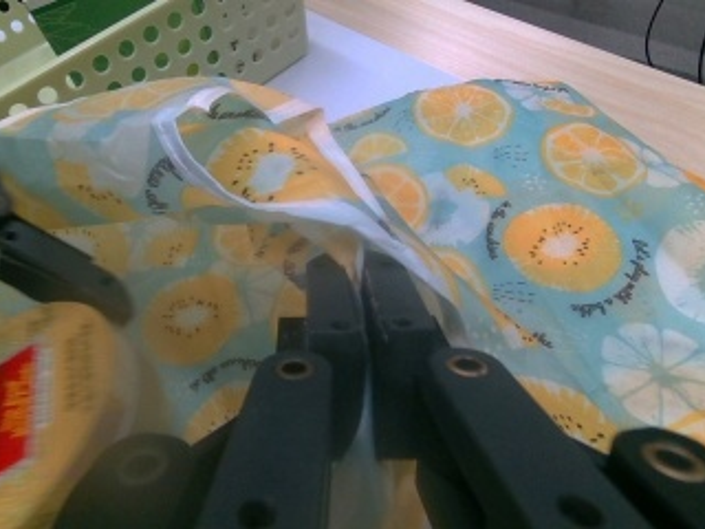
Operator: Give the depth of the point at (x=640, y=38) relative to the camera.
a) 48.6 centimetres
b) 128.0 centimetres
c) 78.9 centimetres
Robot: b
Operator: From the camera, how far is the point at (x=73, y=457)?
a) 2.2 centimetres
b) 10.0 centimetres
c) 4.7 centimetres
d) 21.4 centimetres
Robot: b
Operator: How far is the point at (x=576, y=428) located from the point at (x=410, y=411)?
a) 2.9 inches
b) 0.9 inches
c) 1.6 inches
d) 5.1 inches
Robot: d
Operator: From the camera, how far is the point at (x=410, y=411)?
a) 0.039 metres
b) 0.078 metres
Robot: b
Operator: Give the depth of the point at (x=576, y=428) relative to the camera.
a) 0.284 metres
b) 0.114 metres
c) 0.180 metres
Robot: c
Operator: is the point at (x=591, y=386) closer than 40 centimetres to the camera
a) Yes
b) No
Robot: a
